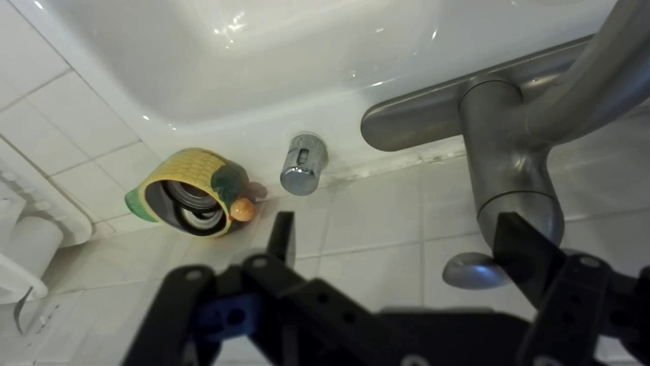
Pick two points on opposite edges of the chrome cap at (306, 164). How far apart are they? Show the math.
True size ≈ 4.2 cm
Edges: (285, 158), (322, 170)
Size in the image = √((322 - 285)² + (170 - 158)²) = 39 px
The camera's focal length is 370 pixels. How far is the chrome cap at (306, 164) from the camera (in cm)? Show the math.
Distance = focal length · true size / size in the image = 370 · 4.2 / 39 = 39.8 cm
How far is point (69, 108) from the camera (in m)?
0.47
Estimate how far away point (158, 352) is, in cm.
8.0
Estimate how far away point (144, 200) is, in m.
0.47
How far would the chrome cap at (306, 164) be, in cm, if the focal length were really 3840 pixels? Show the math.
Distance = focal length · true size / size in the image = 3840 · 4.2 / 39 = 413.5 cm
